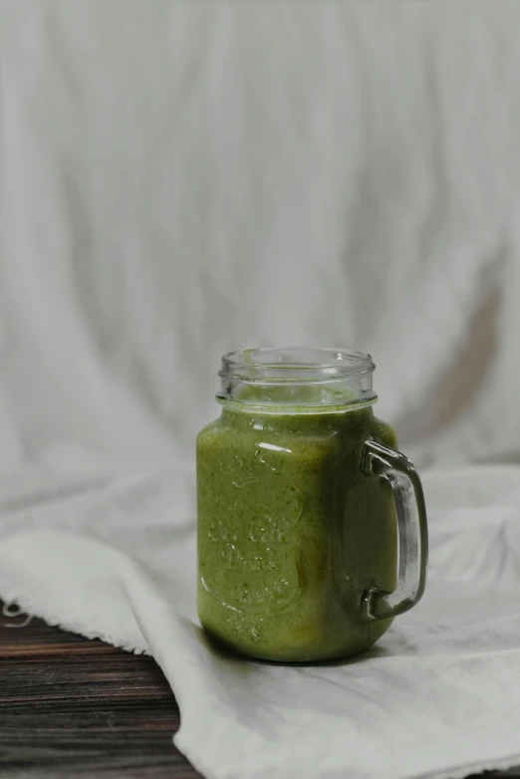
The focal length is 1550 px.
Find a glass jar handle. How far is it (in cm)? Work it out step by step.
Position in the image: (406, 531)
Endpoints: (394, 449), (402, 613)
Span in pixels = √((402 − 394)² + (613 − 449)²) = 164 px
Actual span ≈ 7.0 cm
Depth = focal length × actual span / span in pixels = 1550 × 7.0 / 164 = 66.2 cm
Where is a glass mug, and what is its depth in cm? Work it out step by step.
Position in the image: (305, 510)
Endpoints: (293, 349), (314, 659)
Span in pixels = √((314 − 293)² + (659 − 349)²) = 311 px
Actual span ≈ 13.4 cm
Depth = focal length × actual span / span in pixels = 1550 × 13.4 / 311 = 66.8 cm
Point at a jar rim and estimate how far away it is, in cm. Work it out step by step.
Position in the image: (295, 365)
Endpoints: (223, 365), (373, 363)
Span in pixels = √((373 − 223)² + (365 − 363)²) = 150 px
Actual span ≈ 6.8 cm
Depth = focal length × actual span / span in pixels = 1550 × 6.8 / 150 = 70.3 cm
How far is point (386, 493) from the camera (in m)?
0.682
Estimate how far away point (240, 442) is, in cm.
66.8
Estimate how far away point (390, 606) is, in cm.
67.1
